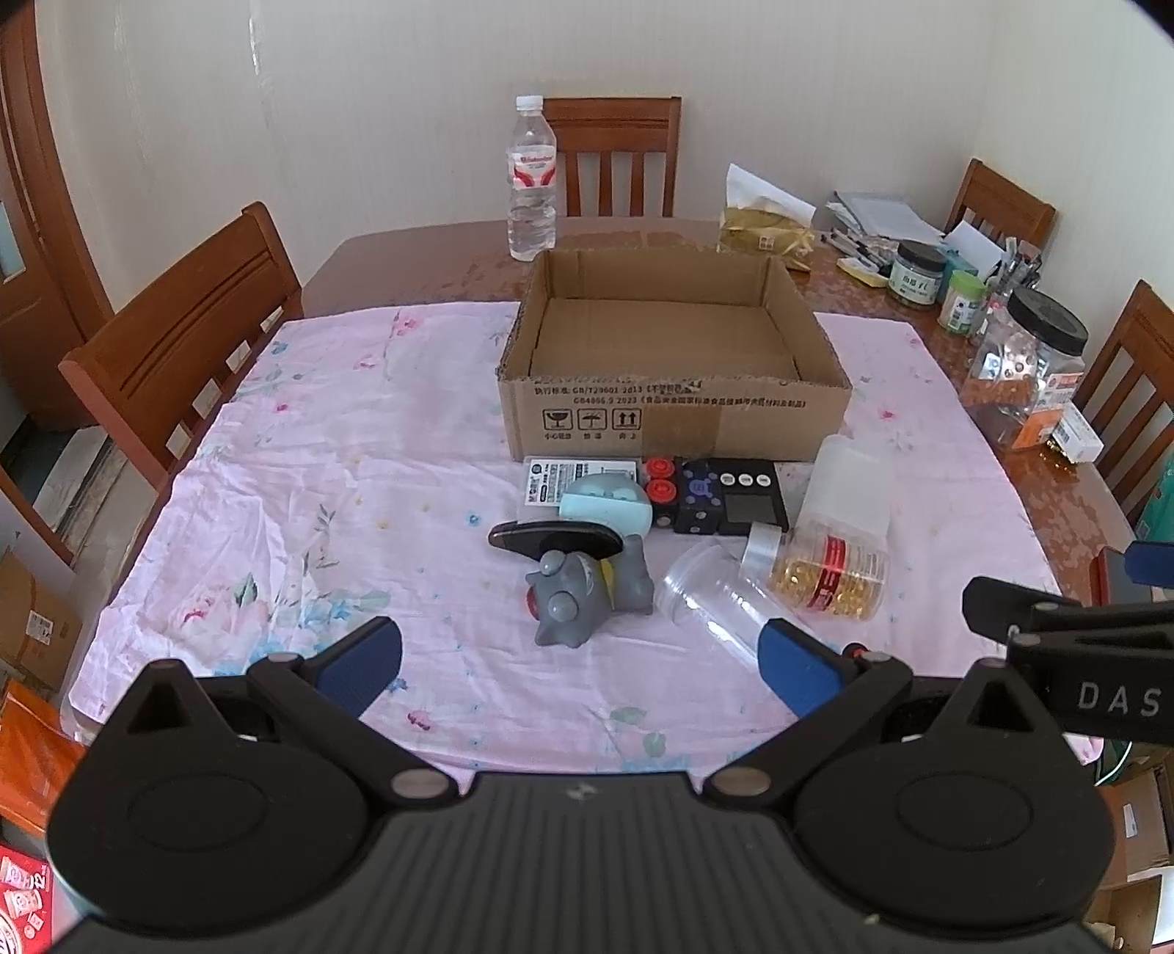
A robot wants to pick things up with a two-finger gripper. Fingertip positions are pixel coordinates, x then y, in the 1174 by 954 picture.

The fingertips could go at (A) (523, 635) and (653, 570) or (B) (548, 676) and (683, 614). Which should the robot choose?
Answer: A

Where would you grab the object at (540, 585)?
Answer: [[508, 588], [649, 553]]

